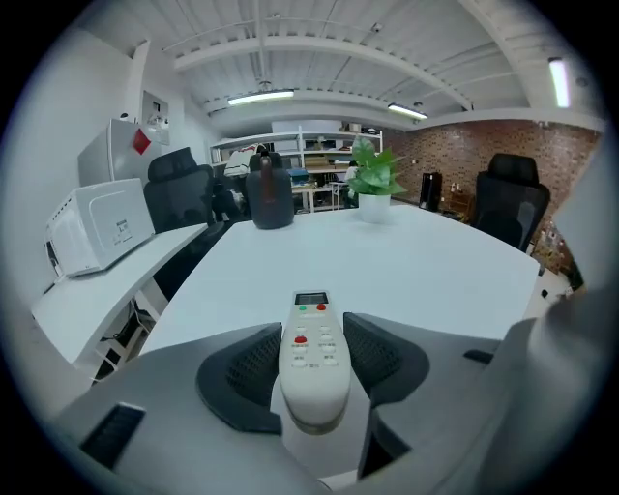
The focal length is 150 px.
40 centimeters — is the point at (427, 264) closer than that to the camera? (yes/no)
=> yes
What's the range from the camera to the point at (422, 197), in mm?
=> approx. 3446 millimeters
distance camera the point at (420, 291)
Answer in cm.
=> approx. 16.5 centimeters
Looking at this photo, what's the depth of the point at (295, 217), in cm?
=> approx. 53.6 centimeters
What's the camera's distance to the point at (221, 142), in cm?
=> approx. 230.0 centimeters
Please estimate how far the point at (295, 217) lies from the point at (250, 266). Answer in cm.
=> approx. 32.2 centimeters
